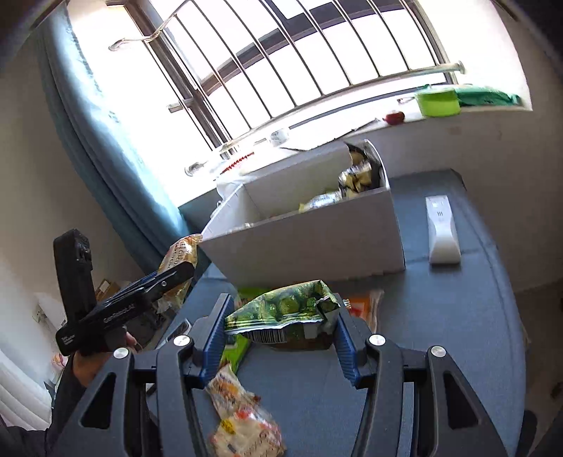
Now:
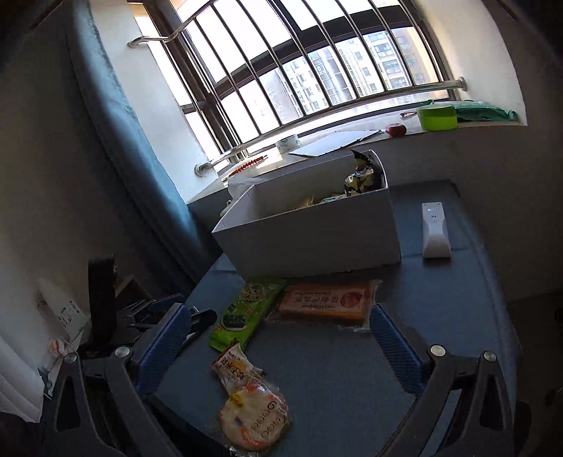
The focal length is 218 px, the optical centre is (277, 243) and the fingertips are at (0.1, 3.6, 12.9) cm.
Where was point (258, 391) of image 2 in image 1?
[249, 419]
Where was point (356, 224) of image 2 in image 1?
[354, 230]
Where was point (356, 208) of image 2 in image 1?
[355, 212]
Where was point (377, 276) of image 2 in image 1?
[378, 286]
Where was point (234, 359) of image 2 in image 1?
[225, 382]
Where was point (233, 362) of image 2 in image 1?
[223, 386]
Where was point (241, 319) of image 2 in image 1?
[231, 335]
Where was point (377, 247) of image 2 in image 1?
[379, 253]
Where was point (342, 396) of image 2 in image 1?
[339, 424]
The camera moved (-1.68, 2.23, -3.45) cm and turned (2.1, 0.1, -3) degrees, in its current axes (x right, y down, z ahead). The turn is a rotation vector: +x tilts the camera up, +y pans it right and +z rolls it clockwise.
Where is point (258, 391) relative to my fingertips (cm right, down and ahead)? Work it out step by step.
Match in image 1: (249, 419)
Lens distortion: too large to triangulate
Depth: about 18.9 cm
Right of the camera: about -2.0 cm
Down from the camera: about 15.6 cm
Offset = (right, down, depth) - fingertips = (-2.0, 15.6, 18.9) - (0.1, 3.6, 12.9) = (-2.1, 12.0, 6.0) cm
Between the fingers? no
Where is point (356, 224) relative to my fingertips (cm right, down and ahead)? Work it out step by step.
Match in image 1: (354, 230)
Lens distortion: small
With the camera's turn undone = (354, 230) rotated by (-2.1, -0.1, 3) degrees = (354, 242)
Parallax in y = 242 - 224 = 18 px
Pixels from centre = 242 - 243 = -1 px
Depth = (focal length * move down - pixels from centre * move ahead) / parallax = (218 * 2.23 - (-1) * (-3.45)) / 18 = (486.14 - 3.45) / 18 = 482.69 / 18 = 26.8 cm
Right of the camera: about 10.3 cm
Down from the camera: about -2.5 cm
Offset = (right, down, depth) - fingertips = (10.3, -2.5, 26.8) - (0.1, 3.6, 12.9) = (10.2, -6.1, 13.9) cm
Between the fingers? no
